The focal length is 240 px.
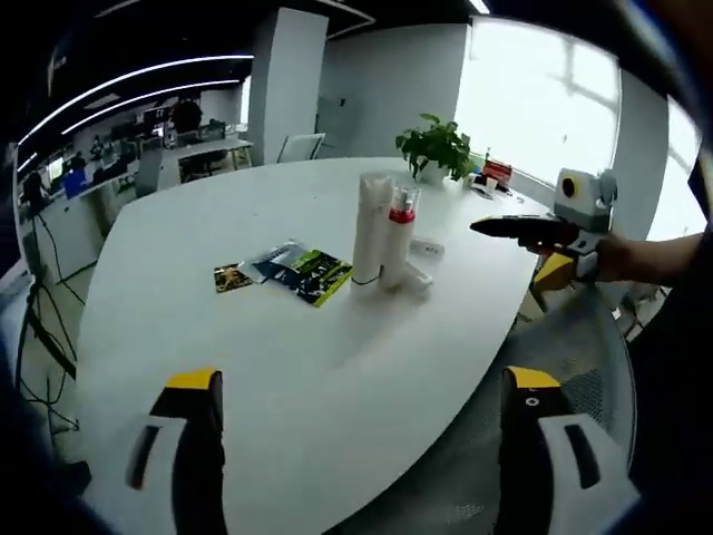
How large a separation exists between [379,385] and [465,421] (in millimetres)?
115

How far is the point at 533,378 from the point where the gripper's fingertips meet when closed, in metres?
0.094

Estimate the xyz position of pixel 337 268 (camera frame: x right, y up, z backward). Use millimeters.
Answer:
(-42, -3, -408)

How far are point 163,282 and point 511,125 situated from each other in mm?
2715

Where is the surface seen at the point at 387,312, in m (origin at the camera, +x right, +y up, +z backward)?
(0.038, -0.068, -0.340)

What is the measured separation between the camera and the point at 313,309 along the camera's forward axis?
328 millimetres

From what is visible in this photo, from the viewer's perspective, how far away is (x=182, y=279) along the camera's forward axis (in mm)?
331

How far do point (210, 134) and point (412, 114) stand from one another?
305.3 centimetres

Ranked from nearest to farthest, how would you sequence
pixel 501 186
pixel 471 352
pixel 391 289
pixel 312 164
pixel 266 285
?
1. pixel 471 352
2. pixel 266 285
3. pixel 391 289
4. pixel 312 164
5. pixel 501 186

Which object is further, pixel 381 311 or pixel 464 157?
pixel 464 157

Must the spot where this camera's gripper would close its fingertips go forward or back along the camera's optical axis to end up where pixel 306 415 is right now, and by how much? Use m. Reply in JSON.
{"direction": "forward", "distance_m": 0.078}

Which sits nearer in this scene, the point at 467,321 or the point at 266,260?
the point at 467,321

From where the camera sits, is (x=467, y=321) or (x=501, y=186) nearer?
(x=467, y=321)

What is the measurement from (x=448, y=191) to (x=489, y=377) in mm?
899

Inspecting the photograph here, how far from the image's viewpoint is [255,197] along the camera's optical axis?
25.81 inches

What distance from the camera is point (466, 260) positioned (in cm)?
49.0

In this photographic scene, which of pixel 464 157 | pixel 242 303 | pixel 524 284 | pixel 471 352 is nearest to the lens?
pixel 471 352

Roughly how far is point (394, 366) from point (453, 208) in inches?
26.45

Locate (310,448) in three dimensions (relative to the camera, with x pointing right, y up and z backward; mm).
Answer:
(-49, -176, -173)

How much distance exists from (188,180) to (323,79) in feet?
8.676

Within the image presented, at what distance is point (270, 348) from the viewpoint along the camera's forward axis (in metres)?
0.263

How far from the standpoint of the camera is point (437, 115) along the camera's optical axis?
2.155 m

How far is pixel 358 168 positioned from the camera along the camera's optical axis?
1090mm

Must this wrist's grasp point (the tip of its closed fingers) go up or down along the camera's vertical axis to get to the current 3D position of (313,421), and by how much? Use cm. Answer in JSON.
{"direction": "down", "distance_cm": 10.8}

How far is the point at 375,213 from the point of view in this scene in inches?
11.01

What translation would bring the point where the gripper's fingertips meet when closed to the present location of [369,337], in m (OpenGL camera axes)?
(0.013, -0.042, -0.175)

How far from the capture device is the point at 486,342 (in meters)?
0.302
